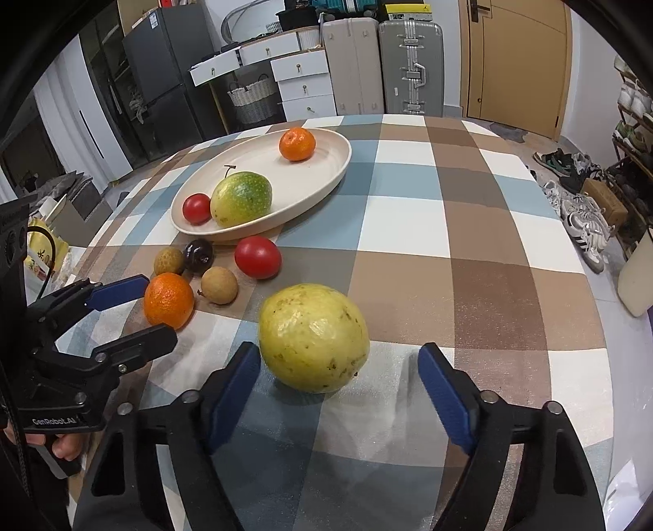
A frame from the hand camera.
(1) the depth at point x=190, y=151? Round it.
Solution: about 45 centimetres
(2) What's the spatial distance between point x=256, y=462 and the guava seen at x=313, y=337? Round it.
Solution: about 9 centimetres
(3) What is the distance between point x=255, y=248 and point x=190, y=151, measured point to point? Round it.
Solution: about 49 centimetres
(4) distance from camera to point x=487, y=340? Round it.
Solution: about 14 centimetres
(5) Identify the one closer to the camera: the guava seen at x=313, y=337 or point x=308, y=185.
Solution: the guava seen at x=313, y=337
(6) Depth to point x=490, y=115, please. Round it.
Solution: about 154 centimetres
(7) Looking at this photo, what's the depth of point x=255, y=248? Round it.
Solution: about 17 centimetres
